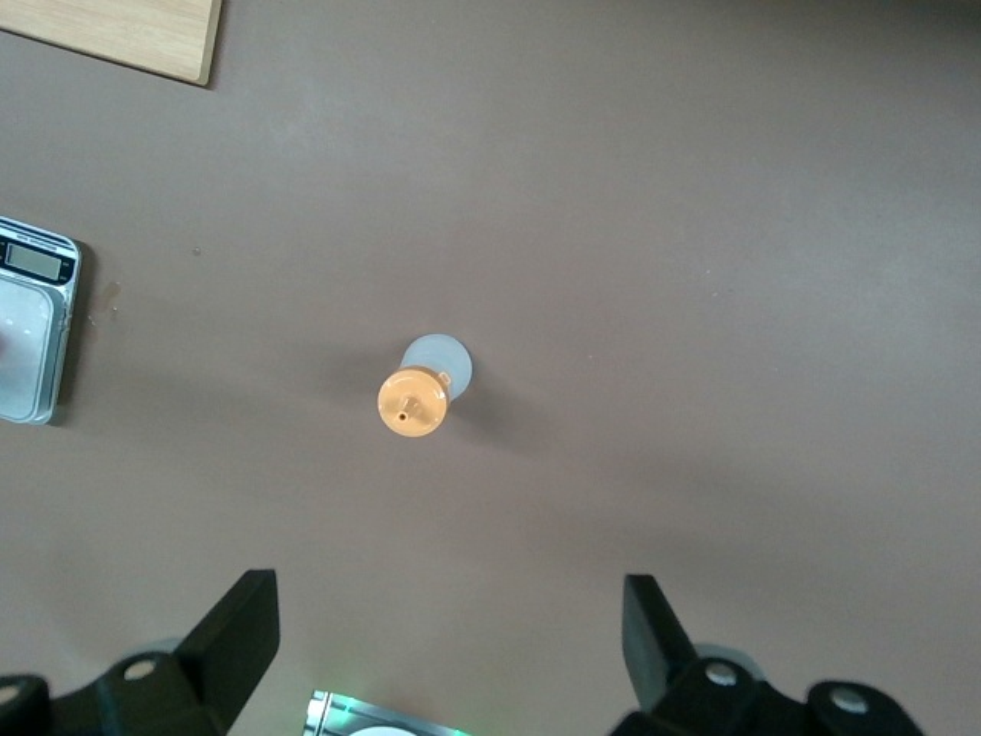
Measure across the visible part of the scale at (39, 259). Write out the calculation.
Actual span ~ 20.0 cm
Opposite edges: (40, 229), (40, 423)
Span in the image = 423 - 229 = 194 px
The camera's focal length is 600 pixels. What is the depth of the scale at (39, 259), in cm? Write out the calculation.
Distance from the camera = focal length * actual span / span in the image = 600 * 20.0 / 194 = 61.9 cm
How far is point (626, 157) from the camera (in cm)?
56.1
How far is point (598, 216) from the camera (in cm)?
57.3
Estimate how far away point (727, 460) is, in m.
0.610
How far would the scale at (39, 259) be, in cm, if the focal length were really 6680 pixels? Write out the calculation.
Distance from the camera = focal length * actual span / span in the image = 6680 * 20.0 / 194 = 688.7 cm
